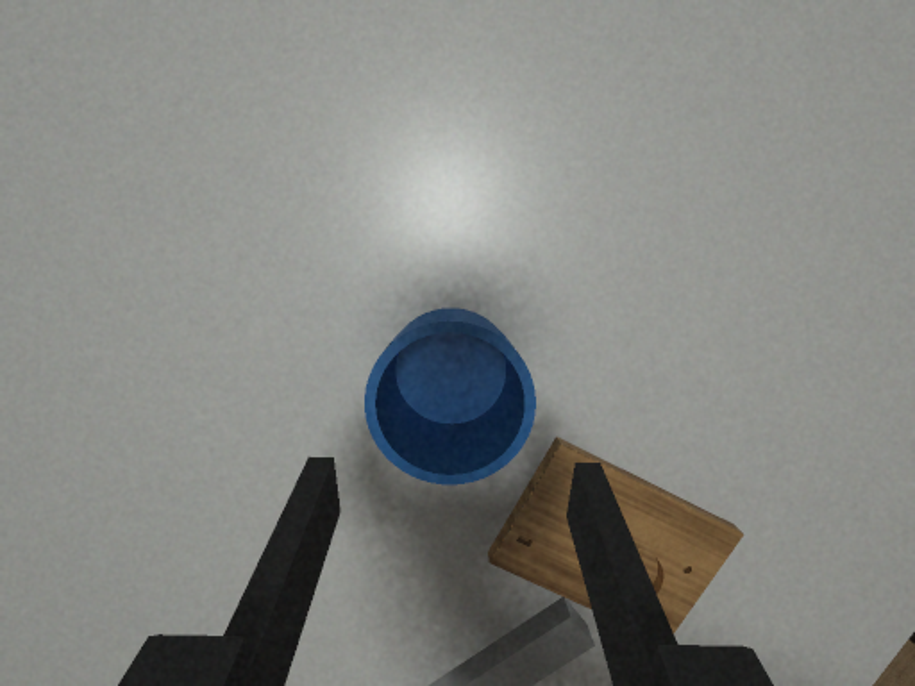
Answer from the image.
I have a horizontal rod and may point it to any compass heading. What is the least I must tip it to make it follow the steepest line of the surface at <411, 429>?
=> 88 degrees.
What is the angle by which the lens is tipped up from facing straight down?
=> 11 degrees.
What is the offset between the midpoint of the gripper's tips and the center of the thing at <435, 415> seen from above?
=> 0.5 in.
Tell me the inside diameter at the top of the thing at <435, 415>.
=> 2.4 in.
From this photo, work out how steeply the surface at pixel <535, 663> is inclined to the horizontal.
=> 0 degrees.
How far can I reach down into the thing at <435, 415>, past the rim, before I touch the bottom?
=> 2.2 in.
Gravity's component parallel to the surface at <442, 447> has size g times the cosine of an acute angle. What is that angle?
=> 1 degree.
